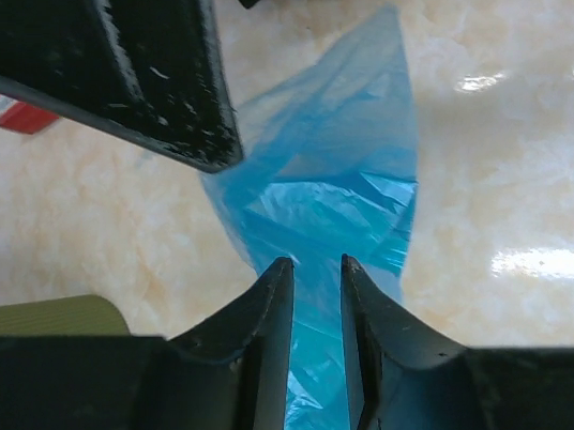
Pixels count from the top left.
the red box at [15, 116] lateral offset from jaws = Left by 31.7 centimetres
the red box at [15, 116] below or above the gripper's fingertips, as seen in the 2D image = Above
